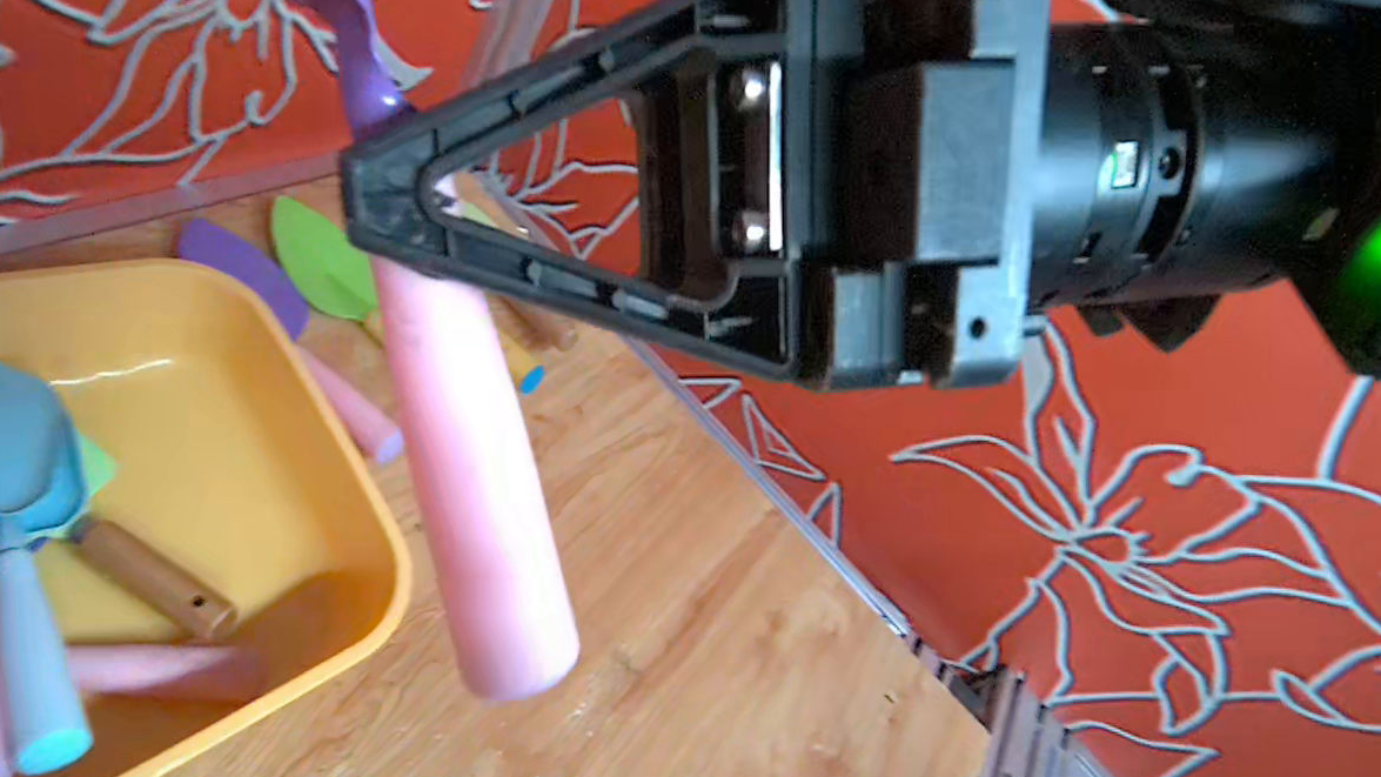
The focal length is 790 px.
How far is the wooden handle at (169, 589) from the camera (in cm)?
38.9
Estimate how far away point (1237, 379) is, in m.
0.56
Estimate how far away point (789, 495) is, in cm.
80.2
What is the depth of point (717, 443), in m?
0.72
